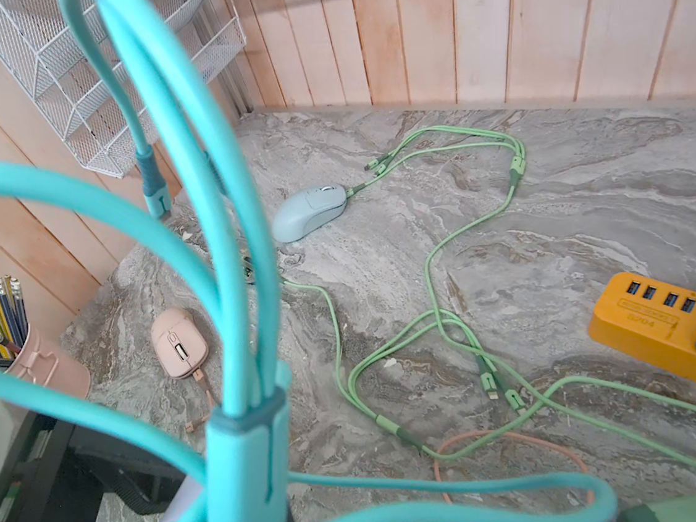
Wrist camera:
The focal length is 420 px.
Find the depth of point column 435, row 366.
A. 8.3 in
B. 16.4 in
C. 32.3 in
B
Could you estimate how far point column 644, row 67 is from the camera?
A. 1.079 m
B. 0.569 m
B
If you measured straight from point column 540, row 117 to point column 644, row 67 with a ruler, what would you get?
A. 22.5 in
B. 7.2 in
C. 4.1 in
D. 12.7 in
C
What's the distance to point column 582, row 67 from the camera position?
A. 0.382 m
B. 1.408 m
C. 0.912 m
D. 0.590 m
D
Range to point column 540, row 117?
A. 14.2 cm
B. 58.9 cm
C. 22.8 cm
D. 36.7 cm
B
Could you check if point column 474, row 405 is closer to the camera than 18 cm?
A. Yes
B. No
B
